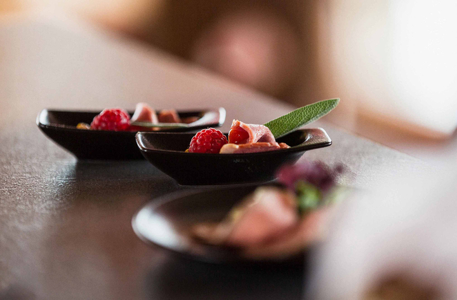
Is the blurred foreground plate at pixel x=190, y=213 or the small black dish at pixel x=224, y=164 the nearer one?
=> blurred foreground plate
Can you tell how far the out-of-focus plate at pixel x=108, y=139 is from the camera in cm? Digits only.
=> 60.7
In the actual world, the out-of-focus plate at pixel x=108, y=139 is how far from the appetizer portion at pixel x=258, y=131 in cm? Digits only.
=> 12.8
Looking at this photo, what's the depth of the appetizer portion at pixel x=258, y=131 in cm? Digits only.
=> 53.3
